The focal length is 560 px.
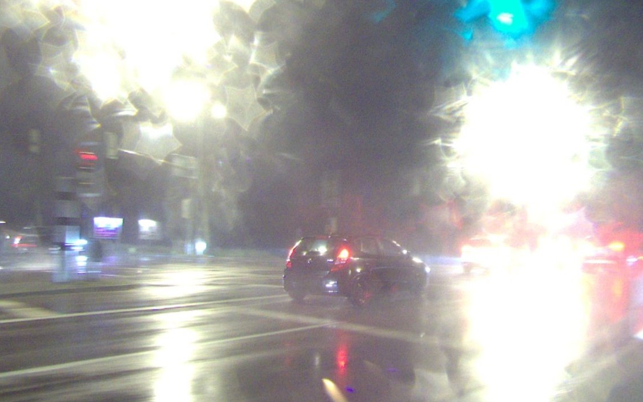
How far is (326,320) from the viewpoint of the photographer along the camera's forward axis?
8.90m

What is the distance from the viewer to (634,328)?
209 inches

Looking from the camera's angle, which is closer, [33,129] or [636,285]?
[636,285]

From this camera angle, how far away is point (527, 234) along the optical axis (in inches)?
1571

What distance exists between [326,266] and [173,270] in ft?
29.9

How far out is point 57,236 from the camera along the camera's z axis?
13357mm

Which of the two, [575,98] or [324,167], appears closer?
[575,98]

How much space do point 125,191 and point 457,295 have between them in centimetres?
4211

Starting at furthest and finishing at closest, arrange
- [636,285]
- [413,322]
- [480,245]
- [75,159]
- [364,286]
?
[480,245], [75,159], [364,286], [413,322], [636,285]

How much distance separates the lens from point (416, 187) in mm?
42835

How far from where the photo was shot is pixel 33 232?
67.8ft

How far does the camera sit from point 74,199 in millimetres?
13568

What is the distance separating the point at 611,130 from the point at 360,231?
6.86m

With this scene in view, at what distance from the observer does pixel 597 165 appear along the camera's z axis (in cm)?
544

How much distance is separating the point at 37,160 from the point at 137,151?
29673mm

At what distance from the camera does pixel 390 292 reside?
12760mm

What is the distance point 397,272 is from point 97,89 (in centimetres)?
856

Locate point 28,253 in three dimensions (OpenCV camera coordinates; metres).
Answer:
(-11.06, 1.89, 20.30)

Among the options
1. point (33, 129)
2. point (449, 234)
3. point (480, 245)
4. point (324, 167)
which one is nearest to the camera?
point (449, 234)

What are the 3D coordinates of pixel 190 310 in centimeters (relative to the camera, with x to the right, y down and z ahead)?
(-229, 184, 963)

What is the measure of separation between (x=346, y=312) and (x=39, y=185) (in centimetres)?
5212

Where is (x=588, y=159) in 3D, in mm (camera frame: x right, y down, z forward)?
(2486, -365, 5522)

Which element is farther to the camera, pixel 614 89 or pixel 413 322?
pixel 413 322
